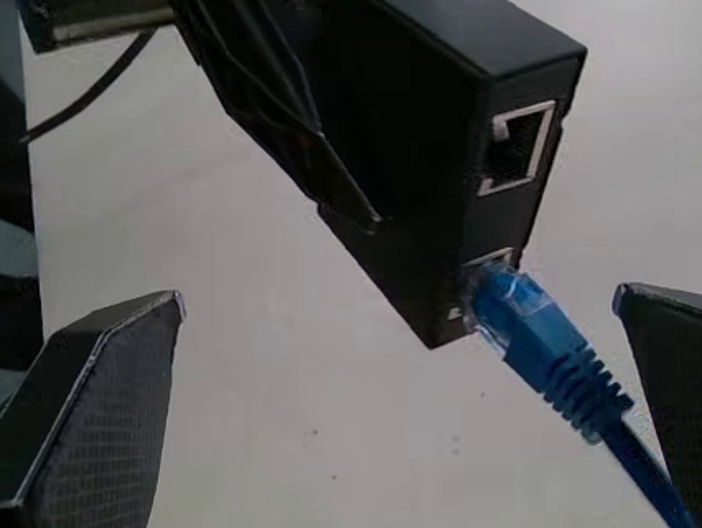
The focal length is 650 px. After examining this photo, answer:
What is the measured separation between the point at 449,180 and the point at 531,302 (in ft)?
0.088

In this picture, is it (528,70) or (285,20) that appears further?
(285,20)

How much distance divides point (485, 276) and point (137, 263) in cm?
19.3

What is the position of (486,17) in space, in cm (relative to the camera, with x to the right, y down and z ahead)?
(2.0, -3.6, 9.6)

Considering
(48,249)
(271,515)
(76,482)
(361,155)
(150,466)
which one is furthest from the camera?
(48,249)

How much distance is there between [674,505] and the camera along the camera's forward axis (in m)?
0.085

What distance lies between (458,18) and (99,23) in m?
0.078

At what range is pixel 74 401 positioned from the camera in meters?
0.066

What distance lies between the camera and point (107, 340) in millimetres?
75

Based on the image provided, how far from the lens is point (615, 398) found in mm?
101

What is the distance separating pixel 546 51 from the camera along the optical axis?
3.53 inches

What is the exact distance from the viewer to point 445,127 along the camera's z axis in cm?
9.5

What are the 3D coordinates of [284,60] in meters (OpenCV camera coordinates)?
(-0.011, -0.034, 0.111)

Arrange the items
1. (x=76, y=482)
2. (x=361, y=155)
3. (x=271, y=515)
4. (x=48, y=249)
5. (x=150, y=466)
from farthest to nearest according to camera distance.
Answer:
(x=48, y=249), (x=271, y=515), (x=361, y=155), (x=150, y=466), (x=76, y=482)

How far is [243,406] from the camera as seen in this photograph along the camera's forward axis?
236 mm

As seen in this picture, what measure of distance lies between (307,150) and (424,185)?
0.069 ft

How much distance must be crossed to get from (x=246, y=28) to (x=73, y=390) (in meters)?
0.073

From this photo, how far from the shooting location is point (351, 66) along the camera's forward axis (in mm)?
106

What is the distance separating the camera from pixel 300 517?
0.213m

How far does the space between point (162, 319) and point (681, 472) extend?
0.244 ft

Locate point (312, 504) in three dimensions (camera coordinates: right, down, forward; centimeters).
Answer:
(-1.3, 8.0, 21.5)

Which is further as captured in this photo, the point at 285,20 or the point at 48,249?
the point at 48,249

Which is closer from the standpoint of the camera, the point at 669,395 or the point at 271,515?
the point at 669,395
